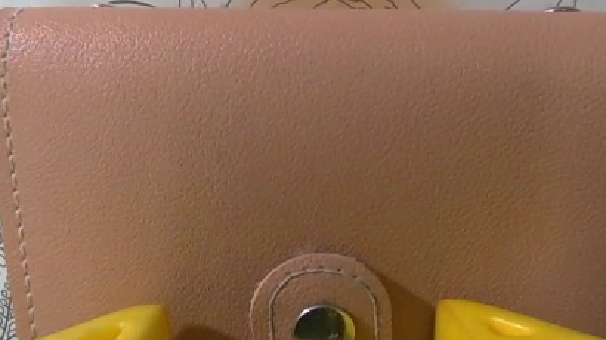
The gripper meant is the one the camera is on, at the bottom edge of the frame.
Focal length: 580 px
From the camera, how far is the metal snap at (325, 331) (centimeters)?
8.7
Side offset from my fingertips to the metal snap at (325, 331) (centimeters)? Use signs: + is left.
-0.3
